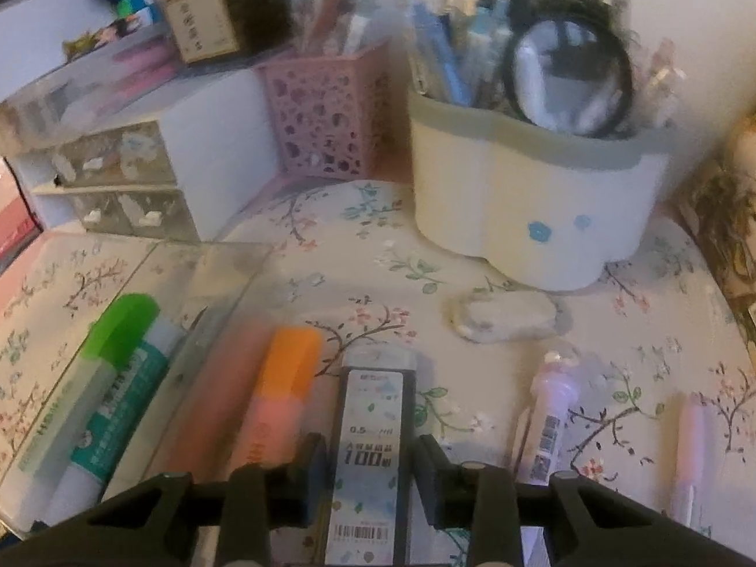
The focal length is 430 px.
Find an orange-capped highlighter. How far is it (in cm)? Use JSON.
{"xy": [269, 435], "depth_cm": 16.2}
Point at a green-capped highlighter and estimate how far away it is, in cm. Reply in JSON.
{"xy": [24, 493], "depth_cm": 11.3}
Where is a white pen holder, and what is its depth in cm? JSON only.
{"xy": [542, 203], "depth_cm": 17.2}
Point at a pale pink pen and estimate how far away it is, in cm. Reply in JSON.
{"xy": [690, 450], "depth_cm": 14.1}
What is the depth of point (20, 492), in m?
0.11
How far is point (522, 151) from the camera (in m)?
0.16
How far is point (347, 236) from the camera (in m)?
0.26
